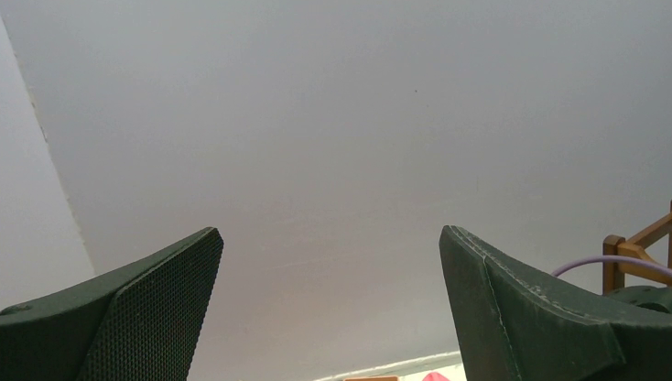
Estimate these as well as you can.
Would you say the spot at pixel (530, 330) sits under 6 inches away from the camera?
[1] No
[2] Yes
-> [2]
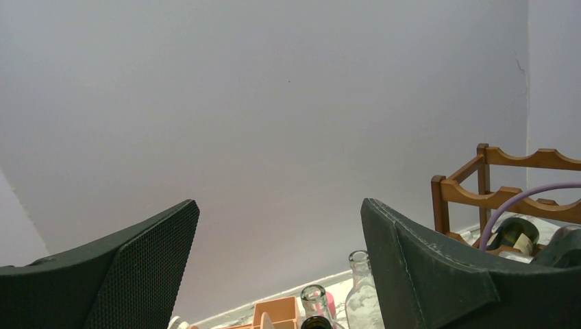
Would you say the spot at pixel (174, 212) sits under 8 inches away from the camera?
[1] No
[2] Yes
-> [2]
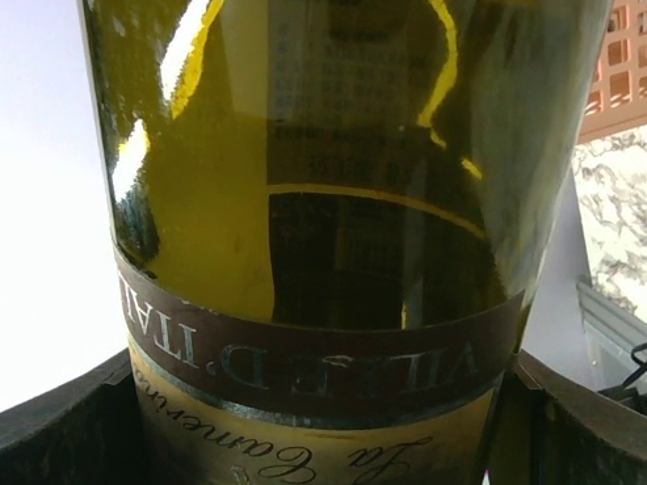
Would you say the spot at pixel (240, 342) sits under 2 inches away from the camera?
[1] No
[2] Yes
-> [1]
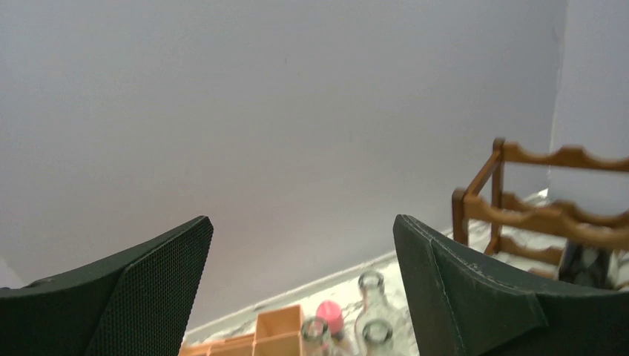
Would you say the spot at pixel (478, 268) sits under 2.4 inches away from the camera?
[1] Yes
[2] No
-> [2]
